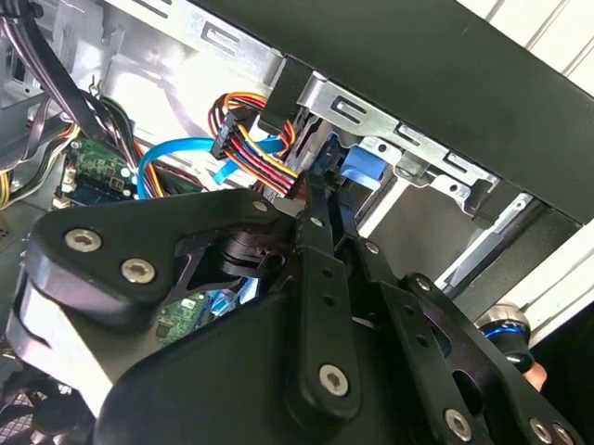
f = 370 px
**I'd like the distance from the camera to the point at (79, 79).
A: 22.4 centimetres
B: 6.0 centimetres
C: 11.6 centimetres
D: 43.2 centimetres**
A

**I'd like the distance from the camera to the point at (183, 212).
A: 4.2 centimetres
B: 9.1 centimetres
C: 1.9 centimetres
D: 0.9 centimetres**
B

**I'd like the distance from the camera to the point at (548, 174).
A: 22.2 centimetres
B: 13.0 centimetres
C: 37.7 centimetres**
B

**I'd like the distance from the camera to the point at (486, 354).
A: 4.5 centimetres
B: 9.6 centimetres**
B

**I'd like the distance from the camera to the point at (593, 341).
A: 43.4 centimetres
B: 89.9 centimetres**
A

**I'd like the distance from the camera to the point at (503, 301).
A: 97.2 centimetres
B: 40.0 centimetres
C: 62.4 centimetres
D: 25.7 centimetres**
B

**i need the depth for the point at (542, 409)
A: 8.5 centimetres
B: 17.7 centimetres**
A

